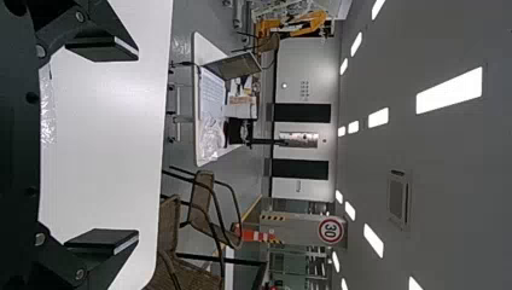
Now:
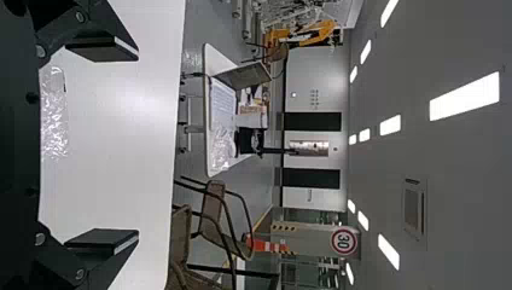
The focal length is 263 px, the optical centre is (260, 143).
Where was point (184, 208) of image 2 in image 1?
[172, 198]
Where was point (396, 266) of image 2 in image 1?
[380, 254]
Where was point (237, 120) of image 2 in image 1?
[226, 110]
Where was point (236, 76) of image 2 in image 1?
[225, 66]
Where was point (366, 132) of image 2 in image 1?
[355, 124]
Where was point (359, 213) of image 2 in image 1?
[346, 203]
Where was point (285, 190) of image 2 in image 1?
[275, 180]
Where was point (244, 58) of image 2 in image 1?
[234, 48]
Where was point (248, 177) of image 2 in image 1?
[237, 167]
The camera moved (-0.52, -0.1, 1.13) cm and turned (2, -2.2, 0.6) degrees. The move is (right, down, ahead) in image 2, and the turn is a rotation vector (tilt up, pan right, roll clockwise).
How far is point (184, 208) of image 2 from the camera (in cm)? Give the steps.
Match in image 1: (172, 198)
Lens distortion: small
Corrected for the turn = (172, 198) rotated by (-2, 2.2, -0.6) degrees = (183, 208)
Disparity in x = 183 - 184 = -1 px, too small to triangulate
Depth ~ 151.1 cm
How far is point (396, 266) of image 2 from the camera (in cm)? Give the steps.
Match in image 1: (380, 254)
Lens distortion: small
Corrected for the turn = (380, 254) rotated by (-2, 2.2, -0.6) degrees = (396, 266)
Disparity in x = 396 - 396 = 0 px, too small to triangulate
Depth ~ 441.0 cm
